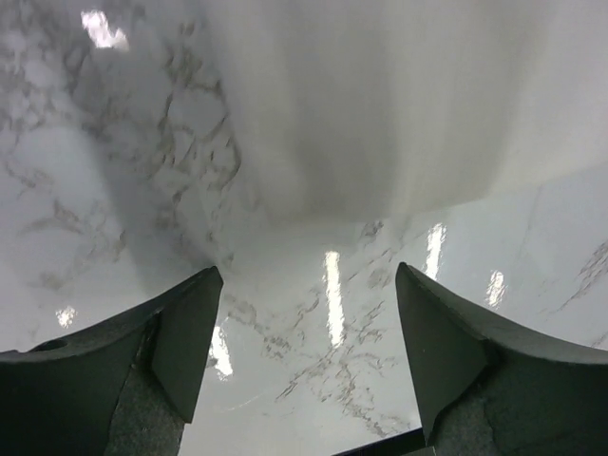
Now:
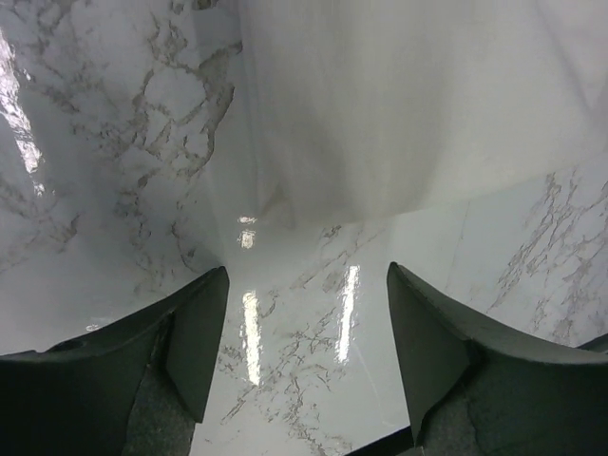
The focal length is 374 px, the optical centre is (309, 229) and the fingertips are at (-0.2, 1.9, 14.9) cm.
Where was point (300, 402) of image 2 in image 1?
[353, 385]
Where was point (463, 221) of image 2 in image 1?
[530, 212]
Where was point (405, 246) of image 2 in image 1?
[460, 241]
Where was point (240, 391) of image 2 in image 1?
[292, 375]
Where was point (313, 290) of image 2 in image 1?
[358, 286]
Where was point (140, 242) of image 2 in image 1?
[182, 250]
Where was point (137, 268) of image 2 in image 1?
[182, 272]
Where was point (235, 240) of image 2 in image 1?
[272, 243]
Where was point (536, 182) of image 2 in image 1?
out of view
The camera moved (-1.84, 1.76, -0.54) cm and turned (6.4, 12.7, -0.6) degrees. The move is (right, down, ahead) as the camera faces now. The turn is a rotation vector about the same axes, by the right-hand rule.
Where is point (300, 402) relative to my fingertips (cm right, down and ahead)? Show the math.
Same point in image 1: (353, 385)
Lens distortion: small
Without the rotation = (353, 385) rotated by (-6.4, -12.7, 0.6) degrees = (268, 437)
Disparity in y = 437 - 402 = 35 px
Pixels from centre = 437 - 229 = 208 px
Depth = (focal length * move down - pixels from centre * move ahead) / disparity = (374 * 1.76 - 208 * (-0.54)) / 35 = (658.24 - (-112.32)) / 35 = 770.56 / 35 = 22.0 cm
Right of the camera = (x - centre x) * depth / focal length = (300 - 309) * 22.0 / 374 = -0.5 cm
Down from the camera = (y - centre y) * depth / focal length = (402 - 229) * 22.0 / 374 = 10.2 cm
From the fingertips = (right, down, depth) - fingertips = (-0.5, 10.2, 22.0) - (-0.2, 1.9, 14.9) = (-0.3, 8.3, 7.1) cm
Between the fingers? no
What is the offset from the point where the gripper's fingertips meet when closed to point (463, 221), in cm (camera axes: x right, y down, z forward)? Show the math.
Same point in image 1: (530, 212)
Lens distortion: small
Without the rotation = (530, 212) rotated by (-6.4, -12.7, 0.6) degrees = (430, 255)
Disparity in y = 255 - 221 = 34 px
Pixels from centre = 255 - 229 = 26 px
Depth = (focal length * move down - pixels from centre * move ahead) / disparity = (374 * 1.76 - 26 * (-0.54)) / 34 = (658.24 - (-14.04)) / 34 = 672.28 / 34 = 19.8 cm
Right of the camera = (x - centre x) * depth / focal length = (463 - 309) * 19.8 / 374 = 8.2 cm
Down from the camera = (y - centre y) * depth / focal length = (221 - 229) * 19.8 / 374 = -0.4 cm
From the fingertips = (right, down, depth) - fingertips = (8.2, -0.4, 19.8) - (-0.2, 1.9, 14.9) = (8.4, -2.3, 4.9) cm
Between the fingers? no
